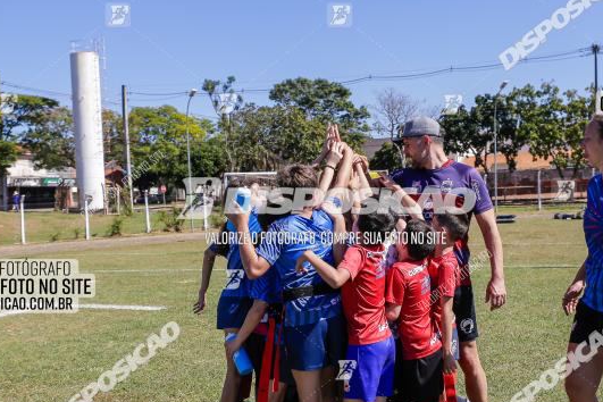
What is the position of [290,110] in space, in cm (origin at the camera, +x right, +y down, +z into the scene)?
(-81, -669, 4942)

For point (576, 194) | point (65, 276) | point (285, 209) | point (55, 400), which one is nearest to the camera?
point (285, 209)

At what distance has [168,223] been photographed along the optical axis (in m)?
30.8

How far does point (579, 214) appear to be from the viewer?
30.5m

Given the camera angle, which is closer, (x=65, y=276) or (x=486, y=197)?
(x=486, y=197)

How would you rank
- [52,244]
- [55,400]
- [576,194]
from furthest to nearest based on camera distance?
[576,194] → [52,244] → [55,400]

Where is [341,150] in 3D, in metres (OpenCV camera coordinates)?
(0.25, -0.32, 4.20)

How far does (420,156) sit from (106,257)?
16887 millimetres

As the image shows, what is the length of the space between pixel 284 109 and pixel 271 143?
113 inches

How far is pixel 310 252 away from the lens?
3.69 meters

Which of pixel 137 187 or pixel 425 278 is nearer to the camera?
pixel 425 278

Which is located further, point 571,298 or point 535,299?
point 535,299

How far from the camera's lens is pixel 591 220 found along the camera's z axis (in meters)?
3.65

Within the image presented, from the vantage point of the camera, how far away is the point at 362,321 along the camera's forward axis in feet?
12.5

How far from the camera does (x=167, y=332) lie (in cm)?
860

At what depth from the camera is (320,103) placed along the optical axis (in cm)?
6177

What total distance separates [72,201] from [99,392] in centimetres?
6169

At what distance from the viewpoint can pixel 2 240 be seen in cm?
2854

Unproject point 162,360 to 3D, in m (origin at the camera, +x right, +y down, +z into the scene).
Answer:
(-1.50, 1.73, 7.21)

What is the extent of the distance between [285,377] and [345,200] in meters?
1.16

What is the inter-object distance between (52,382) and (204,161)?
216 ft

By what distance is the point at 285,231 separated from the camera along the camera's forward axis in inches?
151

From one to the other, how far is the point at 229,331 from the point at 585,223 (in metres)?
2.50
